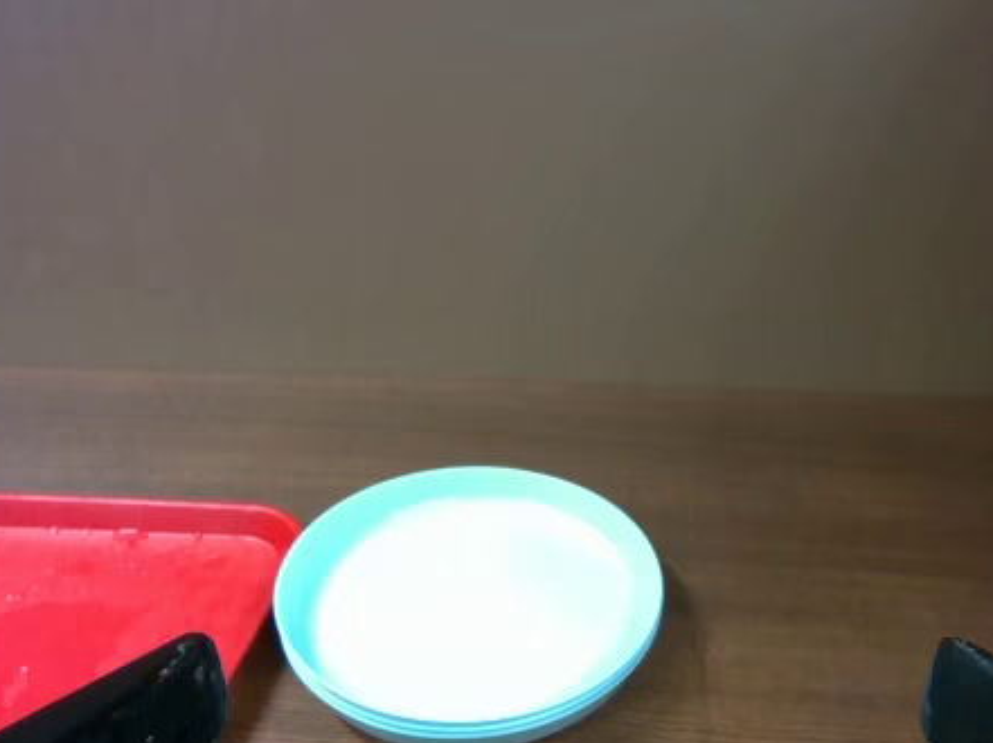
[request] Could you tell me how far to the left or right the red tray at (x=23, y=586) is from the fingers in meters? Number only. Use signs: + is right.
[reply] -0.285
[request] How far does the hand have to reach forward to get level with the red tray in meters? Number only.
[reply] 0.225
